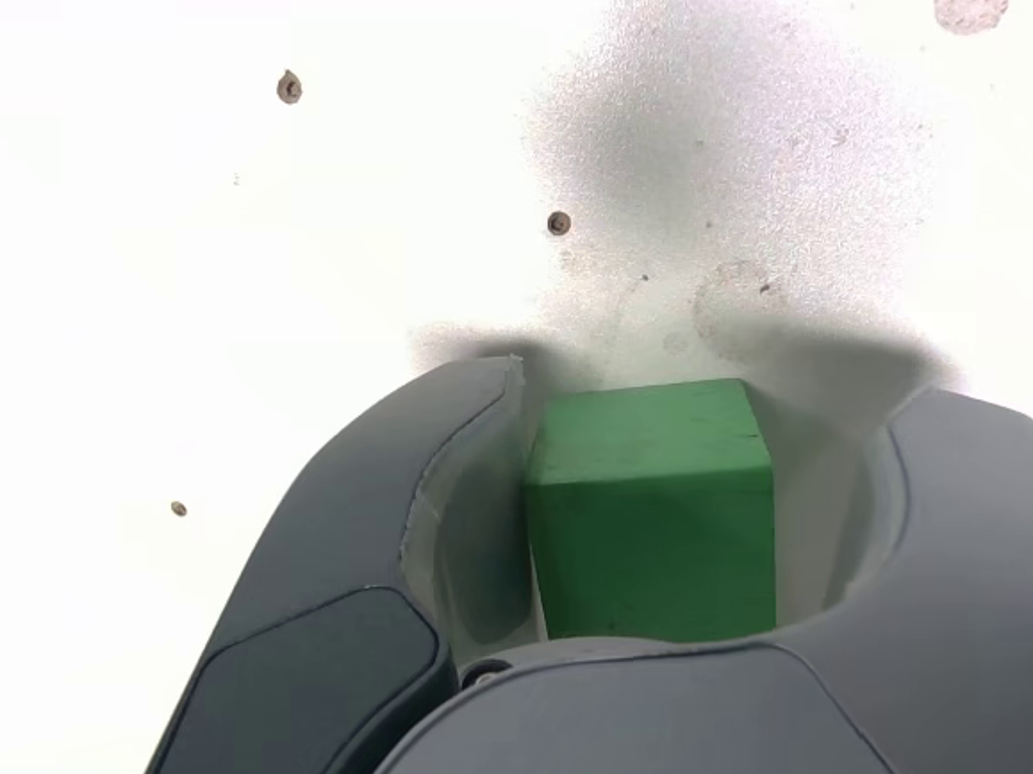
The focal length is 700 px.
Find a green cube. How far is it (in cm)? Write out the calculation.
Position in the image: (653, 509)
Edges: (529, 516), (773, 508)
Size in pixels = sqrt((773 - 529)^2 + (516 - 508)^2) = 244 px
True size ≈ 3.9 cm
Distance from the camera = focal length * true size / size in pixels = 700 * 3.9 / 244 = 11.2 cm
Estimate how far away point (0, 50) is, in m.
0.141
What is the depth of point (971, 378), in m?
0.136
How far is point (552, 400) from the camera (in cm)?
14.5
